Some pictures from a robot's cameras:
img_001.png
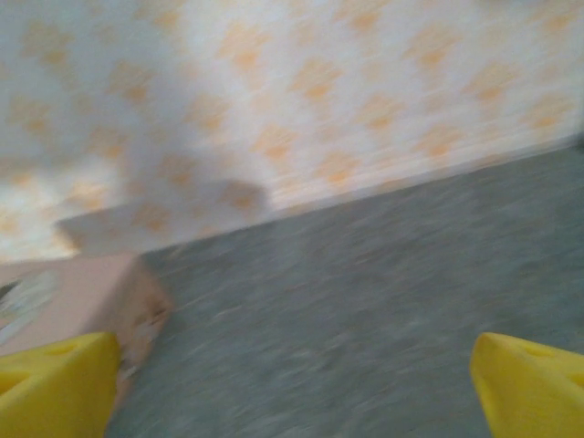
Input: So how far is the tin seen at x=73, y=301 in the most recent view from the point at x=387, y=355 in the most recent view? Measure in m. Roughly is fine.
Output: 0.29
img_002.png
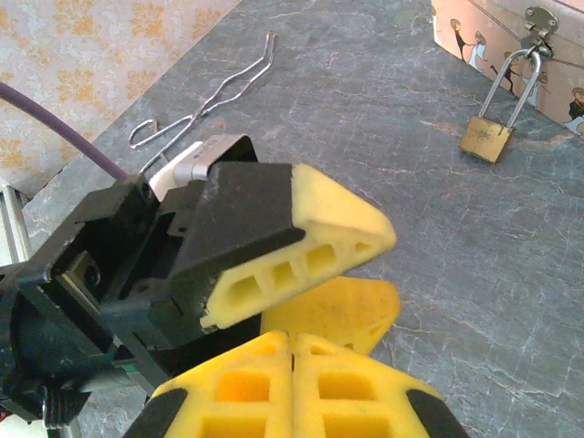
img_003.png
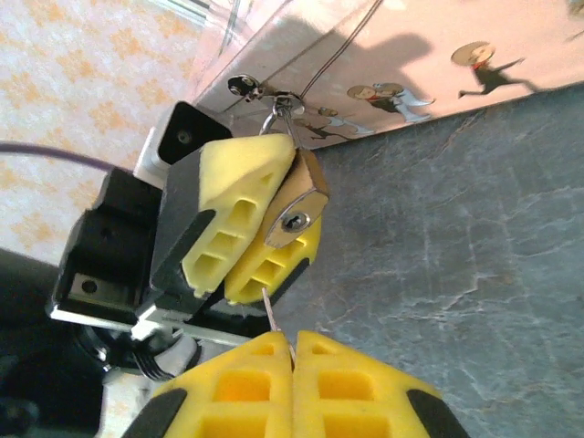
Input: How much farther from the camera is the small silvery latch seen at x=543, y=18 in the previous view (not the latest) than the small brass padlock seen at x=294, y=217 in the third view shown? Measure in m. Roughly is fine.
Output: 0.08
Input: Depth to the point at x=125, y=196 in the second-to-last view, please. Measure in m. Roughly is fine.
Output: 0.12
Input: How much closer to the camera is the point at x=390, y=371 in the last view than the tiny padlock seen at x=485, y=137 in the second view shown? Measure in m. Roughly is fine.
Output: 0.18
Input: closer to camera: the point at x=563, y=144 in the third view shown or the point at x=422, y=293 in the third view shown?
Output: point at x=563, y=144 in the third view shown
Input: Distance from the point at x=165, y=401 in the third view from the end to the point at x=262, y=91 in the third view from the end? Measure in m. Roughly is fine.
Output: 0.35
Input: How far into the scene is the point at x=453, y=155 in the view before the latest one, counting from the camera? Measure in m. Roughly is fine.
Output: 0.27
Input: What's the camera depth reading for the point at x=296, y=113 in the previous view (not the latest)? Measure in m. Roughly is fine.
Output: 0.36
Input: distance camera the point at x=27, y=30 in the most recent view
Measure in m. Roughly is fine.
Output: 0.57
